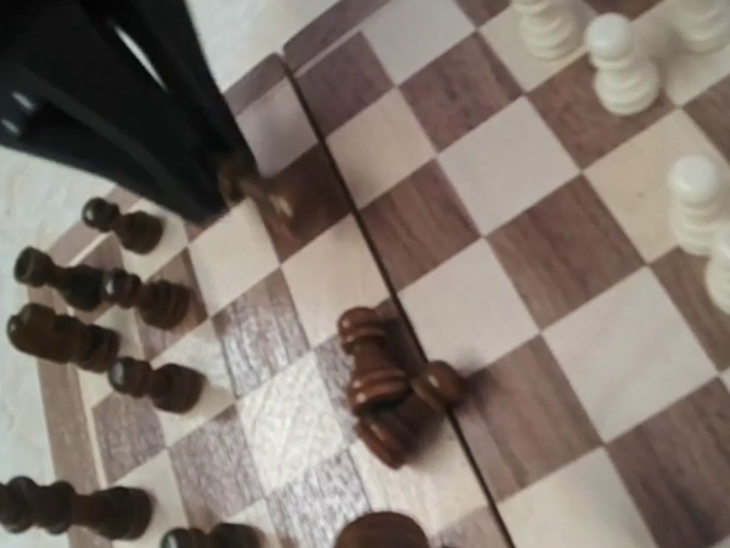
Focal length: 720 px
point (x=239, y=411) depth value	20.7 cm
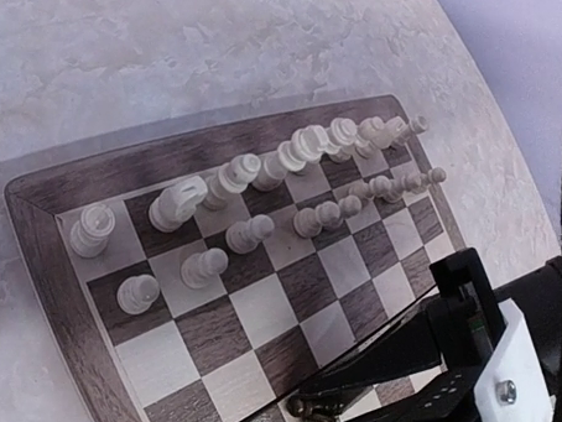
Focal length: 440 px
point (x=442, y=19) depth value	50.7 cm
